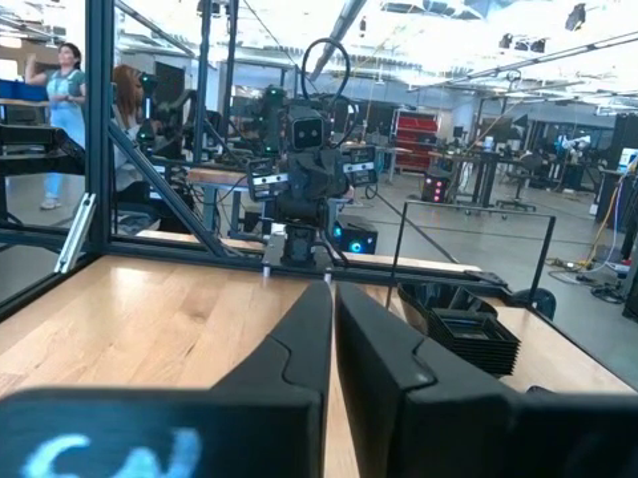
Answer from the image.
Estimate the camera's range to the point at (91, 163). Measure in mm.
about 608 millimetres
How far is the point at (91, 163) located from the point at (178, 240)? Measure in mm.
about 169 millimetres
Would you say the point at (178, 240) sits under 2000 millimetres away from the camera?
yes
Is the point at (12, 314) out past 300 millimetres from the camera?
yes
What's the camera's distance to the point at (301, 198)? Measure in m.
about 0.593 metres
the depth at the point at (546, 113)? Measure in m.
about 4.016 metres
